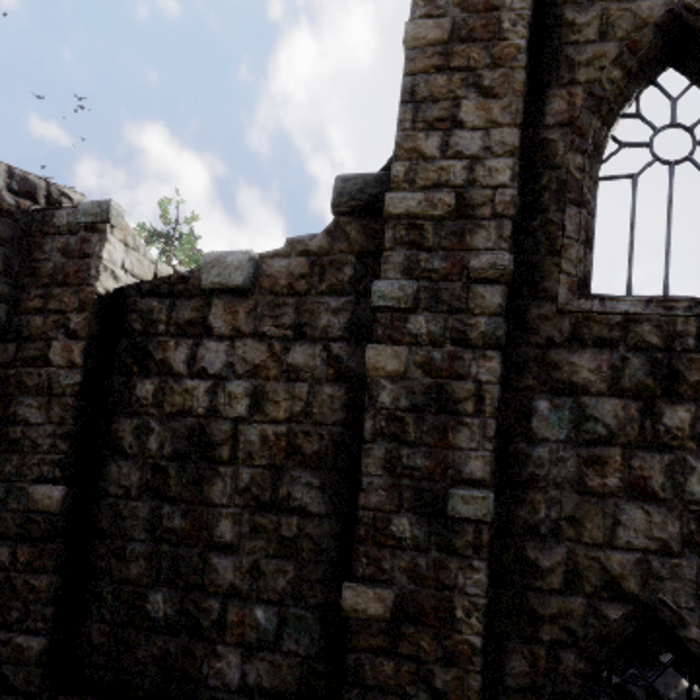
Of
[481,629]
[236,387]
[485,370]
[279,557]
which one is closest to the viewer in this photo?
[481,629]

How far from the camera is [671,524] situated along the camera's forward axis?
5271 mm

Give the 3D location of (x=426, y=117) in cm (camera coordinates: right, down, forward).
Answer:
(83, -236, 696)

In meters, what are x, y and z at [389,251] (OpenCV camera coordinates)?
(0.42, -0.95, 6.59)

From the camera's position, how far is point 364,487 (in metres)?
5.91

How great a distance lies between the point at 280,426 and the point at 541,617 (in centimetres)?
331

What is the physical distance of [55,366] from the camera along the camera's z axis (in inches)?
298

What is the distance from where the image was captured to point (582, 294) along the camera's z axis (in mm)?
6398

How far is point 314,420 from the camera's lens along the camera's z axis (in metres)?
6.65

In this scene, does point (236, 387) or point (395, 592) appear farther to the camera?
point (236, 387)

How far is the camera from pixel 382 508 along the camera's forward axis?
19.0 feet

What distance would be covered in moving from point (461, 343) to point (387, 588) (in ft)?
8.04

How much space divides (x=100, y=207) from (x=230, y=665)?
552cm

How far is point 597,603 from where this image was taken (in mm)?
5230

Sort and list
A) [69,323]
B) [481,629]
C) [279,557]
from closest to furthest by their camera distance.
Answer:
[481,629], [279,557], [69,323]

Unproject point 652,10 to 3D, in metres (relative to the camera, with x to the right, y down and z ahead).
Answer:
(3.17, -3.46, 6.90)

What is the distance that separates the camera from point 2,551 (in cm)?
712

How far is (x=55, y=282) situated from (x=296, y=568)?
4502 millimetres

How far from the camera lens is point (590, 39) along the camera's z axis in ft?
23.0

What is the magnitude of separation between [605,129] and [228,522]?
230 inches

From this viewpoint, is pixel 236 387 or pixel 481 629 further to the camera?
pixel 236 387

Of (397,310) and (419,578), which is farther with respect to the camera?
(397,310)

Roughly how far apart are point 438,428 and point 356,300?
5.95ft
